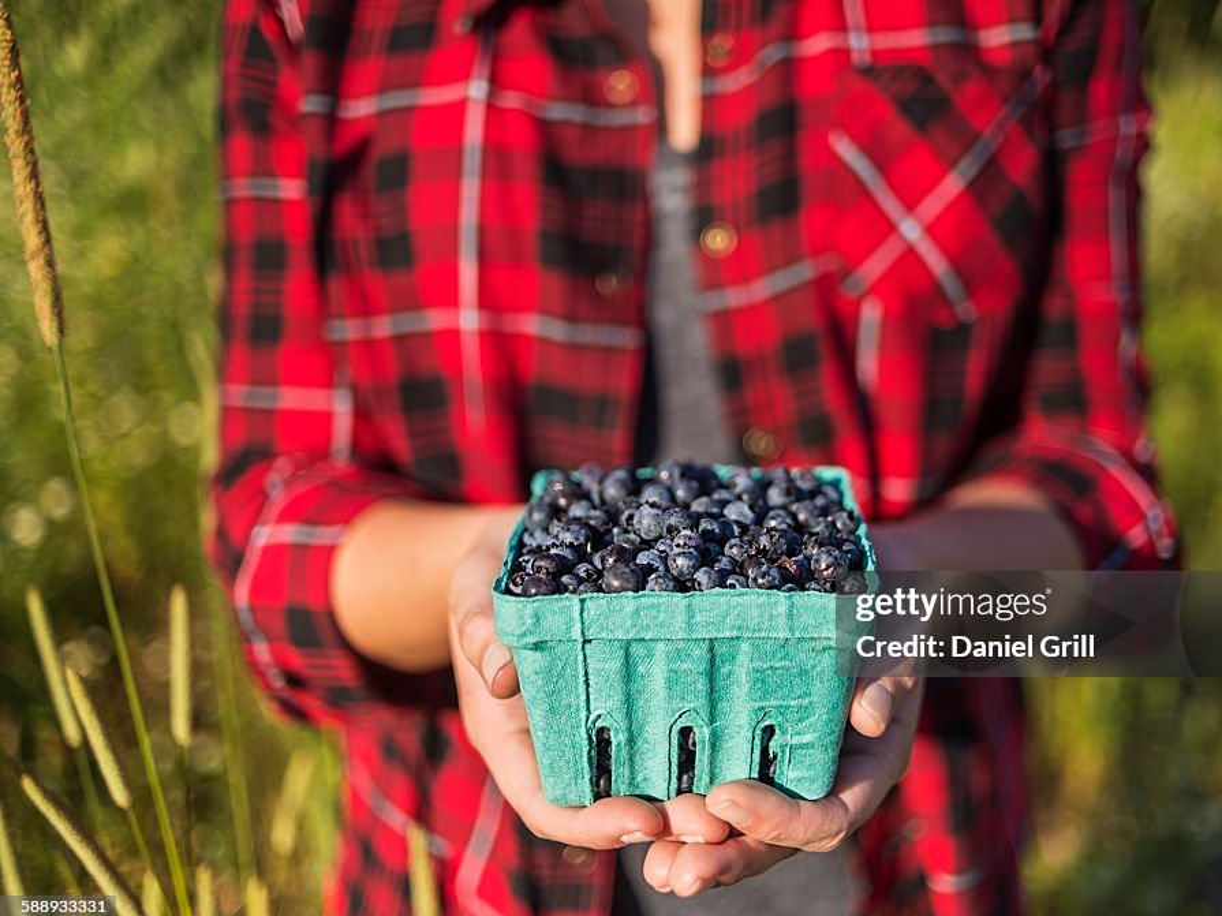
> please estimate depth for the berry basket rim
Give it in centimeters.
40.0
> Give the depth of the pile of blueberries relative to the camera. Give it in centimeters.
41.6
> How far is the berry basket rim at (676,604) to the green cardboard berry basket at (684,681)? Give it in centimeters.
3.0
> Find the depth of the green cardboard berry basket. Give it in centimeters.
41.7
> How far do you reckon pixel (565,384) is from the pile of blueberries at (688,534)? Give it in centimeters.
15.9
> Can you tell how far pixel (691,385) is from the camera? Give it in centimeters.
57.9
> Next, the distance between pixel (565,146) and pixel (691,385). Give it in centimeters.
11.1
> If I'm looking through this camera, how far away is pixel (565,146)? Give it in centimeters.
54.6
